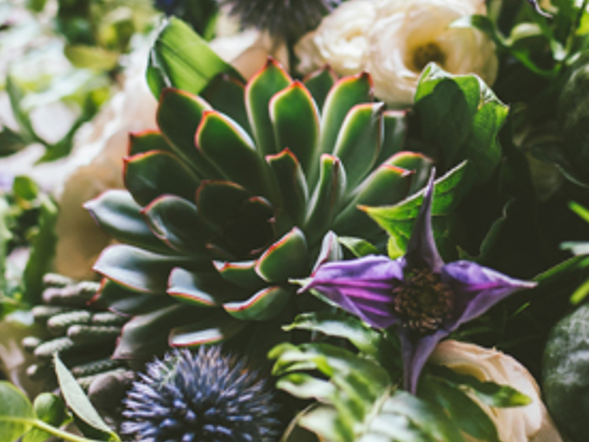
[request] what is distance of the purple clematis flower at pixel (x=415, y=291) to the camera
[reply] 18.8 inches
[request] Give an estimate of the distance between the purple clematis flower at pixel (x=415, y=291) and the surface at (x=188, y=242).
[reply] 3.0 inches
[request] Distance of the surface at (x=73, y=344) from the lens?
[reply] 21.0 inches
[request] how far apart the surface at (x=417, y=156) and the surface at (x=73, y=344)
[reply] 4.7 inches
